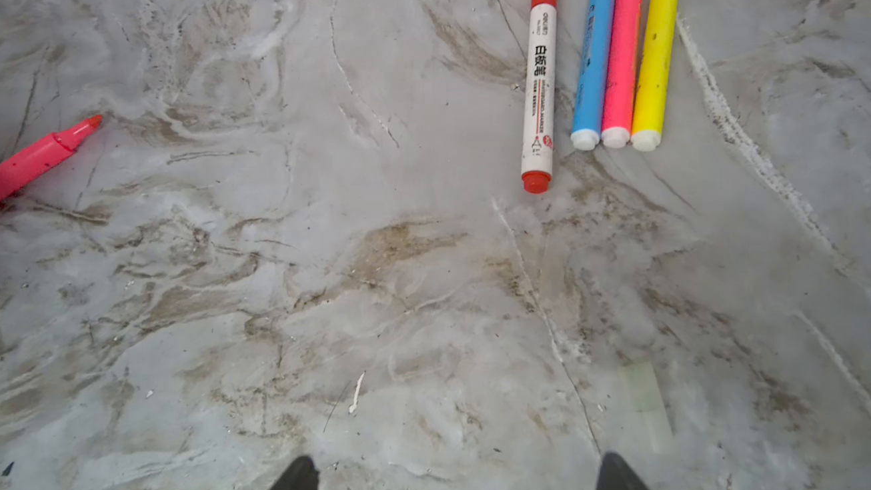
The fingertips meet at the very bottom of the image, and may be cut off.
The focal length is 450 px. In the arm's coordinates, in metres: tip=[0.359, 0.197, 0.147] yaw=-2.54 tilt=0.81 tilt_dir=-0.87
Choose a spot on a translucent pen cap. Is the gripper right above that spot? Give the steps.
Translucent pen cap: pixel (648, 405)
Going straight down, the gripper lands at: (481, 428)
Gap right in the picture ≈ 0.079 m
Gap up in the picture ≈ 0.009 m
Picture right, in the arm's axes = (cos(yaw), sin(yaw)) = (cos(-2.54), sin(-2.54)) = (-0.824, -0.566)
Picture up, in the arm's axes = (-sin(yaw), cos(yaw)) = (0.566, -0.824)
Move = gap right × picture right + gap up × picture up = 0.079 × (-0.824, -0.566) + 0.009 × (0.566, -0.824) = (-0.060, -0.052) m
Goal = tip + move = (0.359, 0.197) + (-0.060, -0.052) = (0.299, 0.145) m
Distance to move = √((-0.060)² + (-0.052)²) = 0.079 m
Lined up (within 0.02 m)? 0.079 ≥ 0.02, so no
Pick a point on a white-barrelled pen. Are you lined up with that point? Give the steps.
White-barrelled pen: pixel (539, 69)
Going straight down, the gripper lands at: (481, 428)
Gap right in the picture ≈ 0.038 m
Gap up in the picture ≈ 0.178 m
Picture right, in the arm's axes = (cos(yaw), sin(yaw)) = (cos(-2.54), sin(-2.54)) = (-0.824, -0.566)
Picture up, in the arm's axes = (-sin(yaw), cos(yaw)) = (0.566, -0.824)
Move = gap right × picture right + gap up × picture up = 0.038 × (-0.824, -0.566) + 0.178 × (0.566, -0.824) = (0.069, -0.168) m
Goal = tip + move = (0.359, 0.197) + (0.069, -0.168) = (0.428, 0.029) m
Distance to move = √(0.069² + (-0.168)²) = 0.182 m
Lined up (within 0.02 m)? 0.182 ≥ 0.02, so no
